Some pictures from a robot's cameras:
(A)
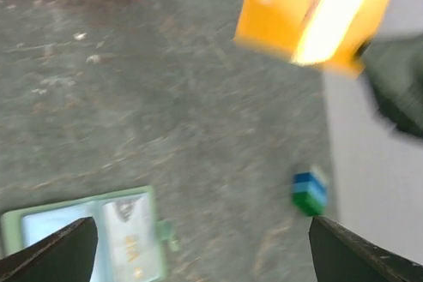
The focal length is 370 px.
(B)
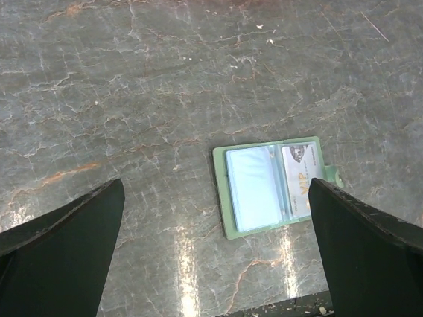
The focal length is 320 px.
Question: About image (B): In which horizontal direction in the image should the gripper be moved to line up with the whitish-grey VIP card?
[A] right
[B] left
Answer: [A] right

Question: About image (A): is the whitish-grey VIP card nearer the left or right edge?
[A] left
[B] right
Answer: [A] left

